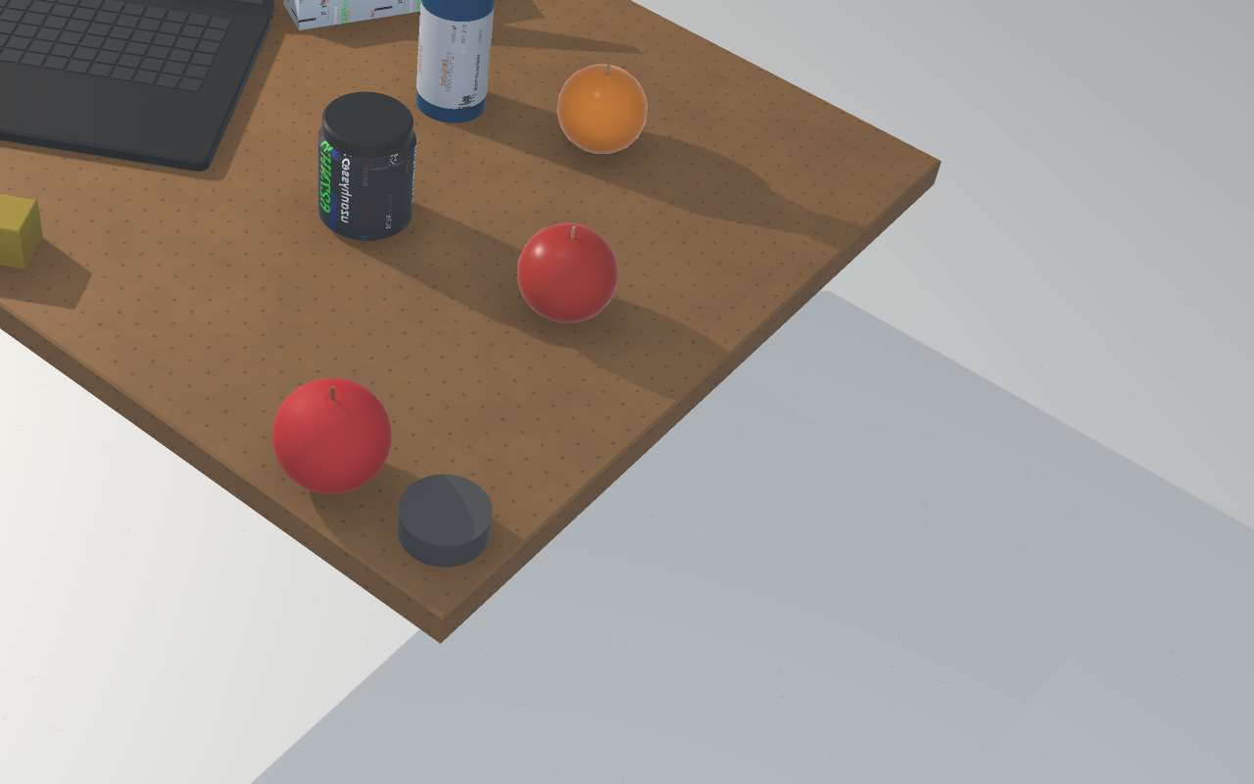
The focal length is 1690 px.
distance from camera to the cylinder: 111.8cm
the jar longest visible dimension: 11.4cm
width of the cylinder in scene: 6.1cm
